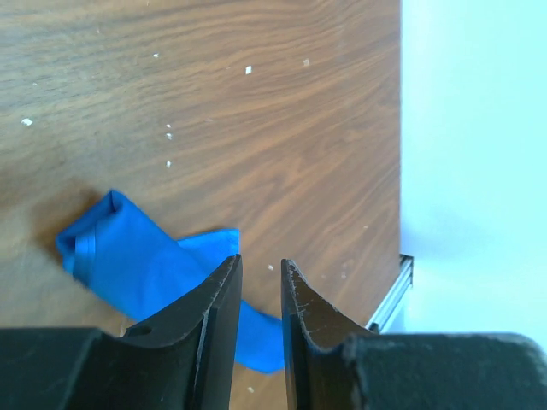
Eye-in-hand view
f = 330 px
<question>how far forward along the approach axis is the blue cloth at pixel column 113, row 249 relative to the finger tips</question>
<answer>25 mm</answer>
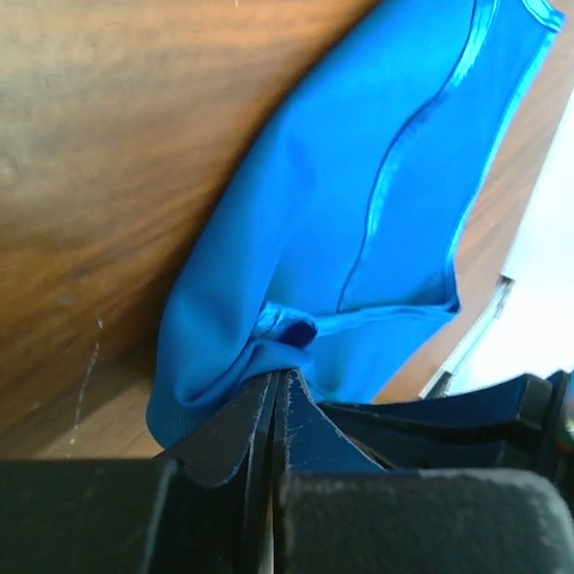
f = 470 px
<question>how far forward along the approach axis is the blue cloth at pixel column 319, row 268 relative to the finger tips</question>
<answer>53 mm</answer>
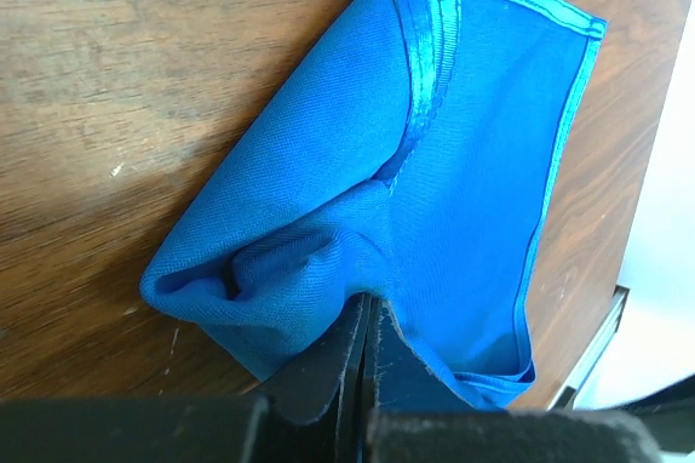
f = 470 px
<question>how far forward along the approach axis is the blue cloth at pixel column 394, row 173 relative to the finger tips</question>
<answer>31 mm</answer>
